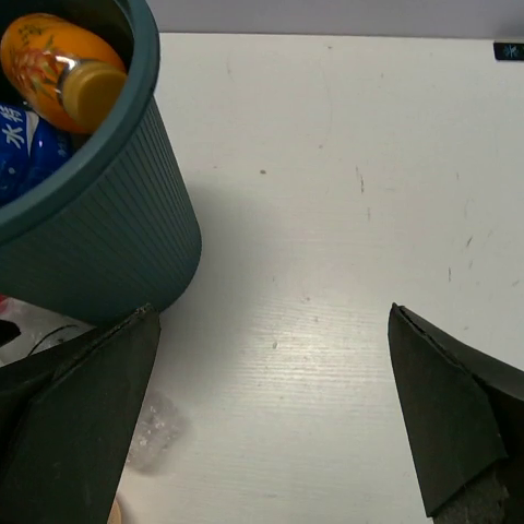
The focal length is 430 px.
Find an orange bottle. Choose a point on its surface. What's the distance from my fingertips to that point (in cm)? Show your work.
Where the fingertips would meet: at (272, 316), depth: about 14.9 cm
Orange bottle: at (68, 73), depth: about 23.8 cm
Ahead = object depth - fingertip depth = 23.8 - 14.9 = 8.9 cm
Right of the fingertips: about -11.9 cm
Down from the fingertips: about -12.6 cm
Total distance = sqrt(ahead^2 + right^2 + down^2) = sqrt(8.9^2 + (-11.9)^2 + (-12.6)^2) = 19.5 cm
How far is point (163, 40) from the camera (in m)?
0.56
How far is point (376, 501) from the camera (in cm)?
35.3
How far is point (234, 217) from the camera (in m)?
0.46
